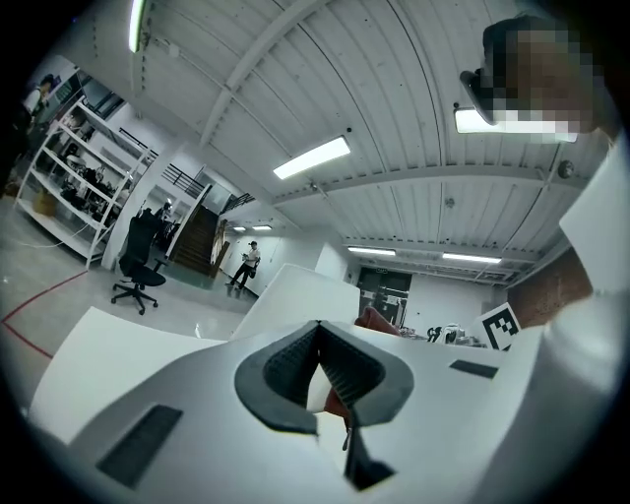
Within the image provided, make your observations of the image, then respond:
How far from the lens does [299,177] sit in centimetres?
262.8

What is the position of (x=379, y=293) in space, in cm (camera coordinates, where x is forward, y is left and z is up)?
(454.1, -207.4, -142.3)

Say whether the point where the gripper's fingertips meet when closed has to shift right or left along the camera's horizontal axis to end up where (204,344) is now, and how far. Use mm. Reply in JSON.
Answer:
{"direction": "left", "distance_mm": 441}

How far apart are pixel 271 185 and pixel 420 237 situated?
11.760 feet

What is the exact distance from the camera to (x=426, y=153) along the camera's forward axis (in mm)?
1336

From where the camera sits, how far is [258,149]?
221.2 cm

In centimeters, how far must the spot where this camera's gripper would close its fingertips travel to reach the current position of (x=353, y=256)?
494.7

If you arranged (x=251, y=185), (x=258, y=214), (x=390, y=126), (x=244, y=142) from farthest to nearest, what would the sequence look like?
(x=258, y=214), (x=251, y=185), (x=244, y=142), (x=390, y=126)

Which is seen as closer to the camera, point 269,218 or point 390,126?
point 390,126

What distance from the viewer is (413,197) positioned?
2070 mm

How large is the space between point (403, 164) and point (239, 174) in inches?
124.04

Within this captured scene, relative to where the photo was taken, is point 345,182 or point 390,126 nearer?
point 390,126

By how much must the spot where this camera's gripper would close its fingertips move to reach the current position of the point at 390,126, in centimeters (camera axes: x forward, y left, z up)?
(114.9, -81.4, 143.0)

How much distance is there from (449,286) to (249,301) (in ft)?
18.54

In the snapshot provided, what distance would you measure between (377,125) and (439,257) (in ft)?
11.85

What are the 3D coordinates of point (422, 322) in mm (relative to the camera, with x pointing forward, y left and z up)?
(3507, -3084, -2084)

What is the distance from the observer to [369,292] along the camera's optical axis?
186.15 inches

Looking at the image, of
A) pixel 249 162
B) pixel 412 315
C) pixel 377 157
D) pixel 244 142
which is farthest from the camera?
pixel 412 315

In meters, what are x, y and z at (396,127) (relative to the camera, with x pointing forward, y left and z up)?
(1.239, -0.883, 1.358)

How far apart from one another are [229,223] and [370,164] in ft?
18.63

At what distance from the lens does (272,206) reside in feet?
11.77

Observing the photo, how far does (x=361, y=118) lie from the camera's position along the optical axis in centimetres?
129.7

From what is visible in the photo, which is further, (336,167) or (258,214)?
(258,214)

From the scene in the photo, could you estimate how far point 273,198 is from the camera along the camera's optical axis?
356.1 cm

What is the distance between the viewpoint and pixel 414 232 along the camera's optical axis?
286.8 cm

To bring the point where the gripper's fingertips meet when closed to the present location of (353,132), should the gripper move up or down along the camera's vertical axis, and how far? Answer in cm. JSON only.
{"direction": "up", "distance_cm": 148.7}

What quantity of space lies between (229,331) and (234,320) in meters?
0.56
